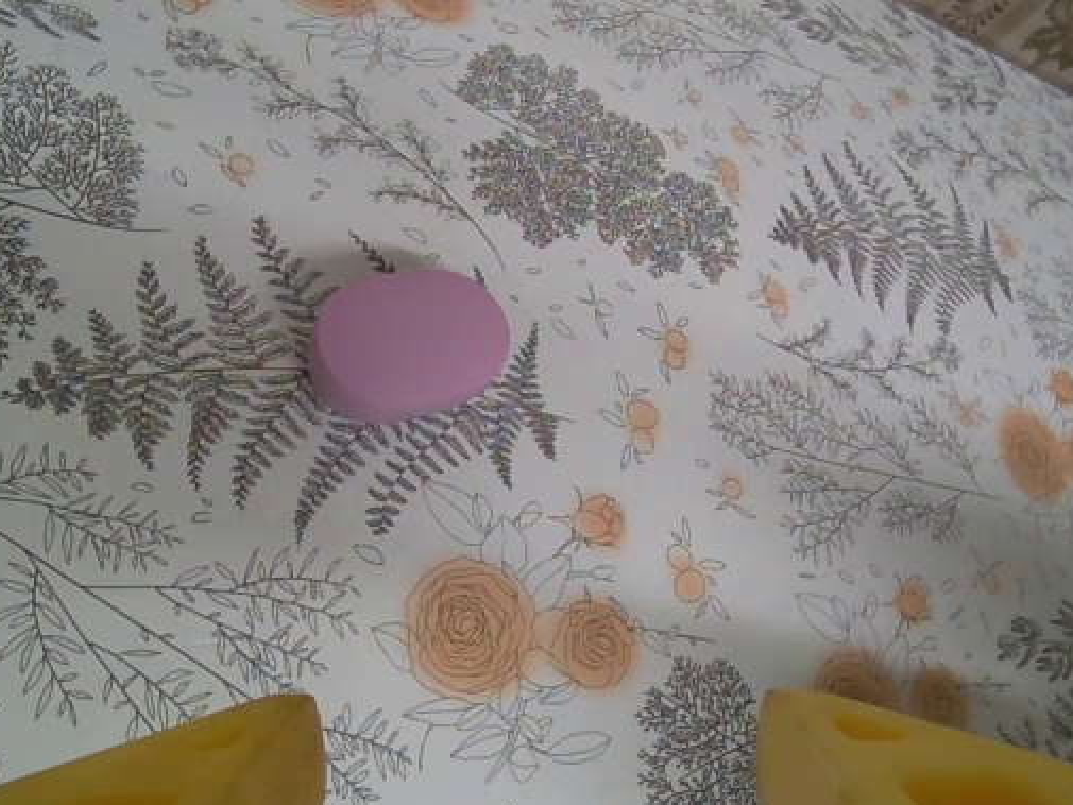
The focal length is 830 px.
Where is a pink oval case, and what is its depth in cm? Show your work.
Position in the image: (411, 343)
Edges: (309, 356), (508, 334)
Apparent size = √((508 - 309)² + (356 - 334)²) = 200 px
Physical size ≈ 6.0 cm
Distance from the camera = focal length · physical size / apparent size = 830 · 6.0 / 200 = 24.9 cm
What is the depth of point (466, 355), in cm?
24.4
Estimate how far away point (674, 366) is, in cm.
30.9
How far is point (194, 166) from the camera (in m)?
0.25
